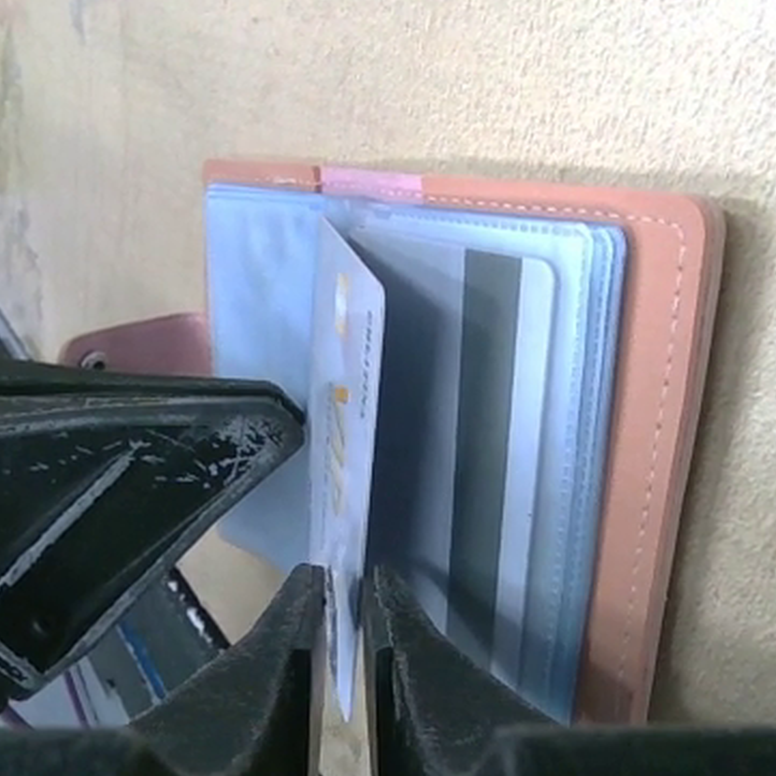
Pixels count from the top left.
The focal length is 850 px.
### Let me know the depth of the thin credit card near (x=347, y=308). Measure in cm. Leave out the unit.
15.1

